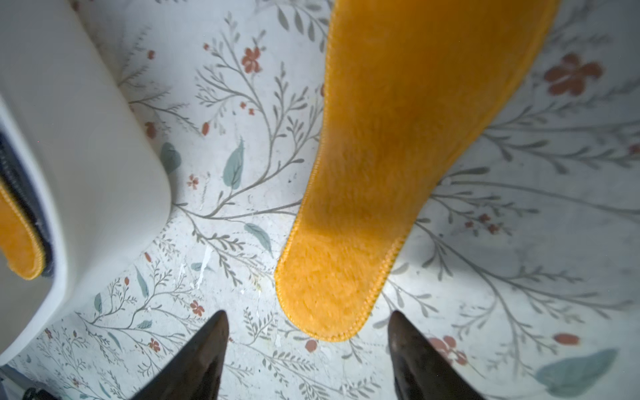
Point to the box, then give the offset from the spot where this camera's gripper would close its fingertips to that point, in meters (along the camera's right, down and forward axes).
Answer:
(86, 138), offset (-0.116, -0.078, 0.021)

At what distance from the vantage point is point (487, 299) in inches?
4.22

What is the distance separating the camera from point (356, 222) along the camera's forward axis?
11.5 centimetres

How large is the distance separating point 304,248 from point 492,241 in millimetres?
91

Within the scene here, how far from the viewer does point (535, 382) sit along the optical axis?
10.7cm

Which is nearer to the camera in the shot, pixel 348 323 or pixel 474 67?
pixel 474 67

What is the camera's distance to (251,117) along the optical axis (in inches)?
5.26

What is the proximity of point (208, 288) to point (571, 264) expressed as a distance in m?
0.212

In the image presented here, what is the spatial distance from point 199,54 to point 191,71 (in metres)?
0.011

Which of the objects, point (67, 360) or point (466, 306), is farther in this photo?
point (67, 360)

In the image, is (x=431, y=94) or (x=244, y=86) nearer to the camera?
(x=431, y=94)

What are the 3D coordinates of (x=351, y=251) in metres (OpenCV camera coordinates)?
(0.022, 0.027, 0.119)

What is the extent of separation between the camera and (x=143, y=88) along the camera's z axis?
0.526 ft

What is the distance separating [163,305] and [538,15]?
0.293m

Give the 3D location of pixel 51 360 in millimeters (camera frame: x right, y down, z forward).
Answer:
(-389, 231, 338)

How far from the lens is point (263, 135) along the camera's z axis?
0.133m

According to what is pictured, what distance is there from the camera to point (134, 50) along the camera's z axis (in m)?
0.156

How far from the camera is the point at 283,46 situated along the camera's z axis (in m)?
0.118
